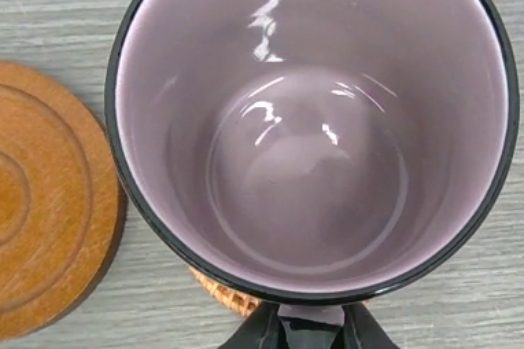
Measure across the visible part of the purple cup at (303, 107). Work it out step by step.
True span ≈ 8.3 cm
Edges: (107, 107), (517, 107)
Span in the image = 517 - 107 = 410 px
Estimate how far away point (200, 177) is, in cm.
14.2
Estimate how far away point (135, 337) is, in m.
0.21
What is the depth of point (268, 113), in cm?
15.1
